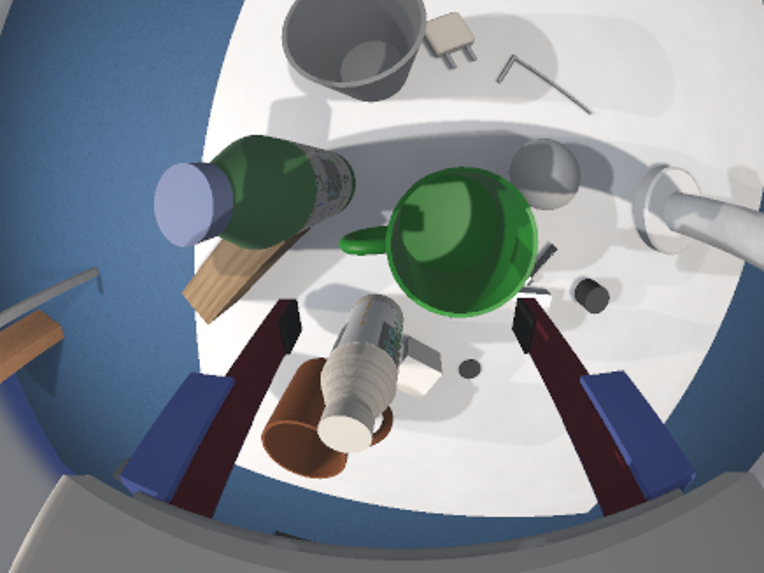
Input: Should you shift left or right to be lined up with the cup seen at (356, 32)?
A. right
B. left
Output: B. left
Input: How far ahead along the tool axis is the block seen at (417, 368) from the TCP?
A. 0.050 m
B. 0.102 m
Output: B. 0.102 m
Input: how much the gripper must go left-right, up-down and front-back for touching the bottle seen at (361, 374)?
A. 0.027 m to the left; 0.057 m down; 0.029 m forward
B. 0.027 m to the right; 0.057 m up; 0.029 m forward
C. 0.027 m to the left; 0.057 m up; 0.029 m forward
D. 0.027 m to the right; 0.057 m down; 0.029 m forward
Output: A. 0.027 m to the left; 0.057 m down; 0.029 m forward
